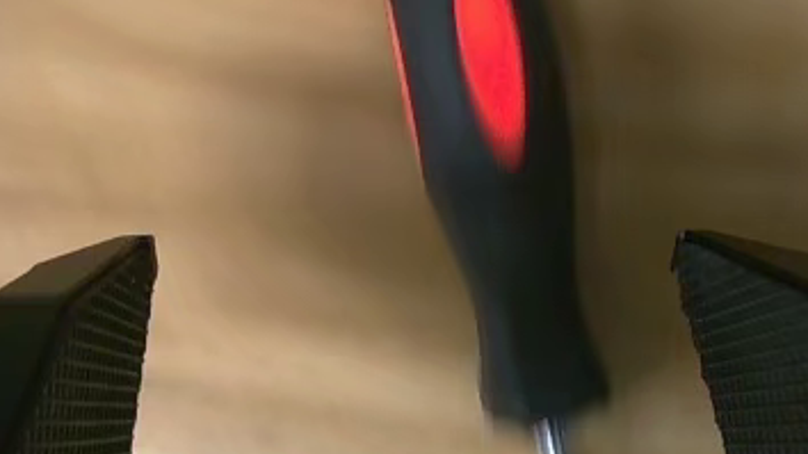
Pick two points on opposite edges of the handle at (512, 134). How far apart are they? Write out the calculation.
Actual size ≈ 2.4 cm
Opposite edges: (417, 152), (570, 124)
Size in pixels = √((570 - 417)² + (152 - 124)²) = 156 px
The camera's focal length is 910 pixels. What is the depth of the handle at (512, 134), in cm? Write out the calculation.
Distance from the camera = focal length × actual size / size in pixels = 910 × 2.4 / 156 = 14.0 cm
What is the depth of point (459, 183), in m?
0.139
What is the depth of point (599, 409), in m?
0.143
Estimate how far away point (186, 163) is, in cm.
15.3
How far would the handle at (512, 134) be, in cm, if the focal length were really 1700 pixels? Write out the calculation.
Distance from the camera = focal length × actual size / size in pixels = 1700 × 2.4 / 156 = 26.2 cm
